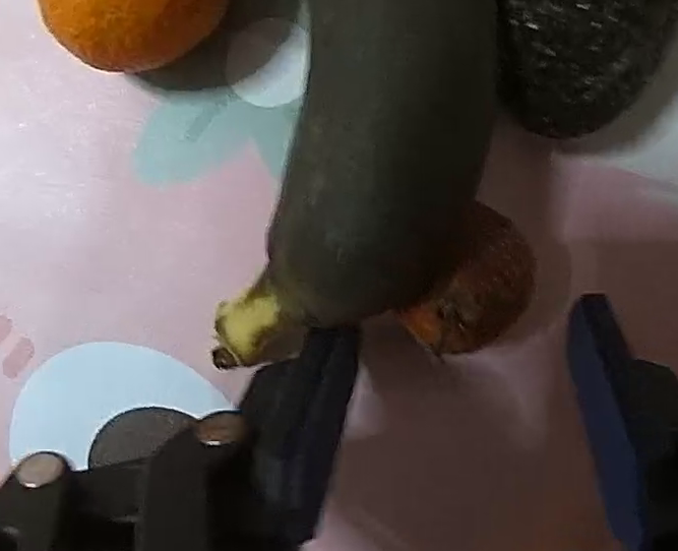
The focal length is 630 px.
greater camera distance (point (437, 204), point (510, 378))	point (510, 378)
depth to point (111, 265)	14.1 centimetres
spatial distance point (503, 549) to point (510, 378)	4.6 centimetres
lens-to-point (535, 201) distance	13.8 centimetres
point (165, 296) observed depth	14.1 centimetres
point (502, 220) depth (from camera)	11.8 centimetres
